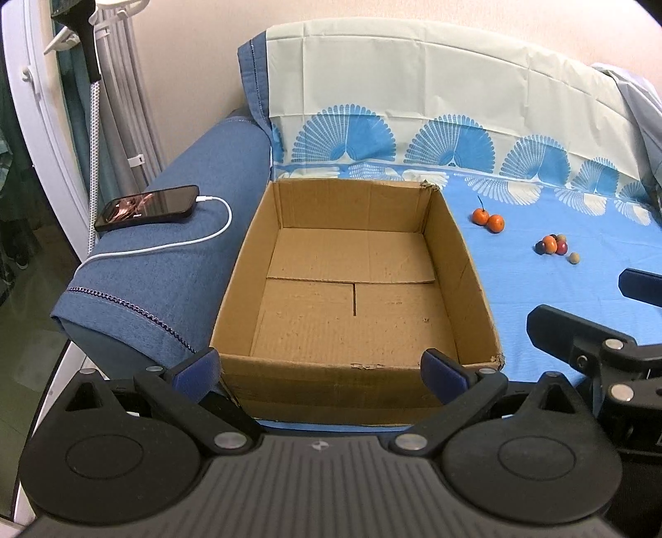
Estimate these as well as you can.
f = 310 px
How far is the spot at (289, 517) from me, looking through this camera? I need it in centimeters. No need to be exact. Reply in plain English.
The z-distance from the camera to the spot at (289, 517) is 4 centimetres.
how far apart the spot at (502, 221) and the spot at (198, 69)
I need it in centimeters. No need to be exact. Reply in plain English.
The direct distance between the spot at (502, 221) and the spot at (198, 69) works out to 98 centimetres.
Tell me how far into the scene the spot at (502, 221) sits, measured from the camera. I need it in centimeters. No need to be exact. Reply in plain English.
From the lens, the spot at (502, 221) is about 57 centimetres away.
